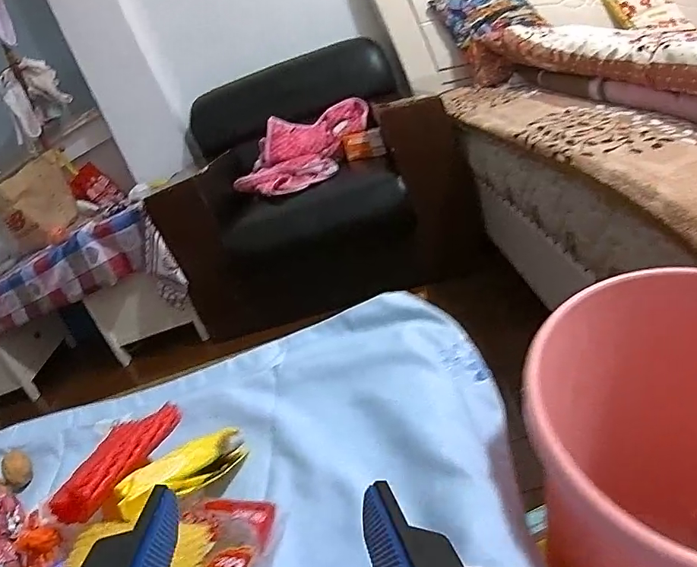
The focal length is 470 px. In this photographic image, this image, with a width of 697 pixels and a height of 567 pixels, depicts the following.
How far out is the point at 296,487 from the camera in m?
0.25

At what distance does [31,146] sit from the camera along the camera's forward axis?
1.64 m

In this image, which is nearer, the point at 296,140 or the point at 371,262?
the point at 371,262

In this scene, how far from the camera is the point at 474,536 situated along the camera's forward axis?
18.1 cm

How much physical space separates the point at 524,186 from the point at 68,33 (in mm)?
1880

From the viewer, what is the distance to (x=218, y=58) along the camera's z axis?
176.1 cm

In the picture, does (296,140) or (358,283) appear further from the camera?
(296,140)

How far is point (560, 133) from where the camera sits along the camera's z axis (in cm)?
73.3

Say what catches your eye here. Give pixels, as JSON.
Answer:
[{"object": "pink bin", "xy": [695, 469]}]

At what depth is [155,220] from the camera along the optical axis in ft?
4.30

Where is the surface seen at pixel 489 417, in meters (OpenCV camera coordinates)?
(0.093, 0.082, 0.284)

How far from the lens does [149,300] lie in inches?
58.56

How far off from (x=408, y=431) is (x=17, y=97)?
6.750 ft

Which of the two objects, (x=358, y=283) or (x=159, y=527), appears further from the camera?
(x=358, y=283)

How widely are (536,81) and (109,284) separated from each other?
4.861ft

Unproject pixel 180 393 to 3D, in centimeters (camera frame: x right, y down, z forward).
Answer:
(-13.8, 8.8, 36.1)

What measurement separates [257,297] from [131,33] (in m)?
1.27

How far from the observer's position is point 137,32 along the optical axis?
1.63 meters
